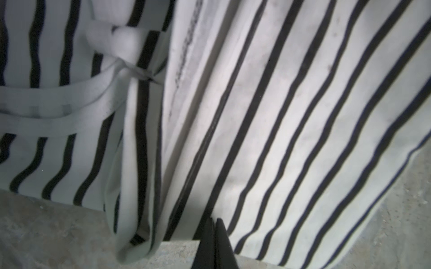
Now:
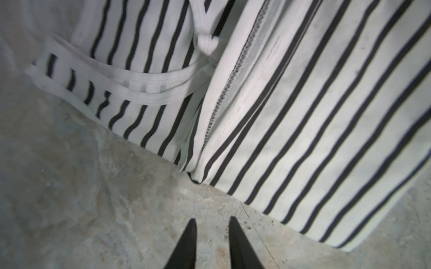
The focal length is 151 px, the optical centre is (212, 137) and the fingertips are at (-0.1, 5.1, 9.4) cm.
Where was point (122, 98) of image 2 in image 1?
[1, 131]
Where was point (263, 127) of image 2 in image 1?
[221, 152]
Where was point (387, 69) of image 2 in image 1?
[360, 61]
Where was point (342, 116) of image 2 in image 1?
[314, 124]
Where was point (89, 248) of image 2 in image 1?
out of view
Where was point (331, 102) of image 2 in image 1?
[300, 109]
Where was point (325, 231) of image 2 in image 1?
[306, 258]
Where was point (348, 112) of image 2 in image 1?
[319, 118]
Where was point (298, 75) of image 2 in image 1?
[256, 77]
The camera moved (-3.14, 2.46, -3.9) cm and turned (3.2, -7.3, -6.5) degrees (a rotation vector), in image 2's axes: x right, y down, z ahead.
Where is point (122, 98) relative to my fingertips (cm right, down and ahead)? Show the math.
Same point in image 1: (1, 131)
Lens distortion: small
Without the rotation = (1, 131) rotated by (-3.2, 7.3, 6.5) degrees = (51, 120)
Parallax in x = 51 − 122 = -71 px
Pixels from centre = 51 − 212 = -161 px
Depth = (focal length × move right − pixels from centre × move ahead) / parallax = (151 × (-3.14) − (-161) × (-3.9)) / (-71) = (-474.14 − 627.9) / (-71) = -1102.04 / (-71) = 15.5 cm
Right of the camera ≈ -9.3 cm
Down from the camera ≈ -3.8 cm
Offset = (right, down, depth) − fingertips = (-9.3, -3.8, 15.5) − (-0.1, 5.1, 9.4) = (-9.2, -8.9, 6.1) cm
Would closing now pinch that exact spot? no
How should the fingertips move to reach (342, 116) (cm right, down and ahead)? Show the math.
Same point in image 1: (314, 124)
Lens distortion: small
Without the rotation = (314, 124) rotated by (-3.2, 7.3, 6.5) degrees = (345, 146)
Parallax in y = 146 − 116 = 30 px
Pixels from centre = 146 − 137 = 9 px
Depth = (focal length × move down − pixels from centre × move ahead) / parallax = (151 × 2.46 − 9 × (-3.9)) / 30 = (371.46 − (-35.1)) / 30 = 406.56 / 30 = 13.6 cm
Right of the camera = (x − centre x) × depth / focal length = (342 − 212) × 13.6 / 151 = 11.7 cm
Down from the camera = (y − centre y) × depth / focal length = (116 − 137) × 13.6 / 151 = -1.9 cm
Offset = (right, down, depth) − fingertips = (11.7, -1.9, 13.6) − (-0.1, 5.1, 9.4) = (11.8, -7.0, 4.2) cm
Would closing now pinch that exact spot? no
